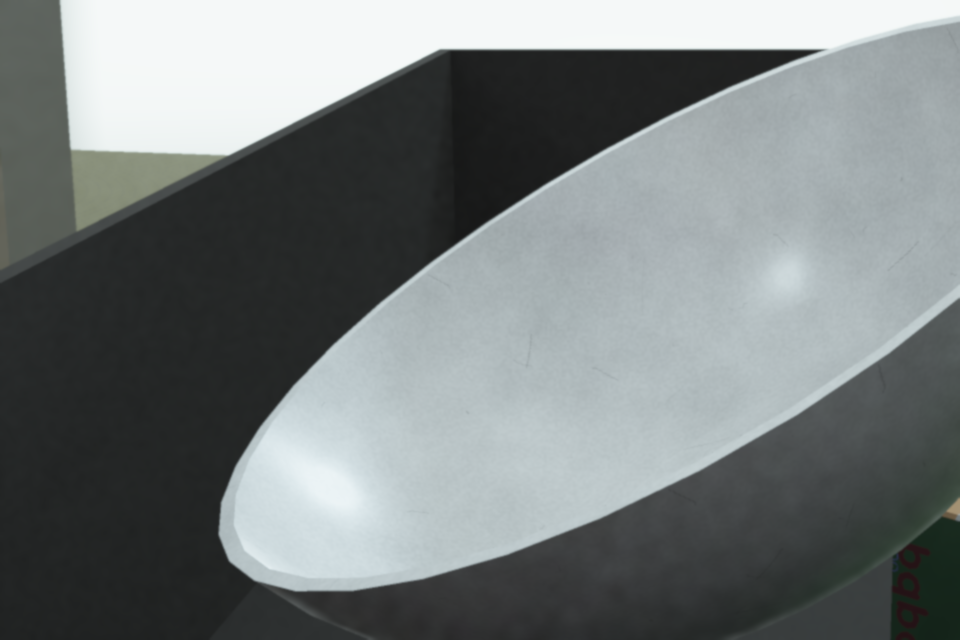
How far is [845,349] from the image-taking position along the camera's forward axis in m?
0.395

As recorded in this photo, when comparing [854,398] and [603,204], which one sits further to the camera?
[603,204]

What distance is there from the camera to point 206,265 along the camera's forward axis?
20.12 inches

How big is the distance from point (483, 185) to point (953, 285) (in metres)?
0.418

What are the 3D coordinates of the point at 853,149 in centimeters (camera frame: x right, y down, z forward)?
(7.4, -3.4, 40.6)

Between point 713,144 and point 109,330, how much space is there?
0.138m

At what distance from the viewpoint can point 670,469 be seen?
393 millimetres

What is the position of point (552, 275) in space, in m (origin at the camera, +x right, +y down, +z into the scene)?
(0.015, -0.009, 0.428)

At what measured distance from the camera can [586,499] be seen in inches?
15.67

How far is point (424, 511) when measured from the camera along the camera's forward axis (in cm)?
39.2

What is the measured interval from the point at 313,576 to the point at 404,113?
37.5cm

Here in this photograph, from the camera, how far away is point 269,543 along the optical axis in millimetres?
354

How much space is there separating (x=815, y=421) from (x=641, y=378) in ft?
0.476

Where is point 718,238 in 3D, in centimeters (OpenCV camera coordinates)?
(4.9, -1.7, 42.2)

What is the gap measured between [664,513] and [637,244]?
157 millimetres

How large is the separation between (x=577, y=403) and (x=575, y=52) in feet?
1.218

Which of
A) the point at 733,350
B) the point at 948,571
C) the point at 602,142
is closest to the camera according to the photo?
the point at 948,571

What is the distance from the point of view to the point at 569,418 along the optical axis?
1.356 feet

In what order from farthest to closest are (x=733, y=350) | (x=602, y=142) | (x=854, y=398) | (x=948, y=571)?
(x=602, y=142) → (x=733, y=350) → (x=948, y=571) → (x=854, y=398)

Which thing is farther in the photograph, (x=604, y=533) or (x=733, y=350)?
(x=733, y=350)

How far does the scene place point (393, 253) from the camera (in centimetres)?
69.8

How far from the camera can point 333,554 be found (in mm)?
368
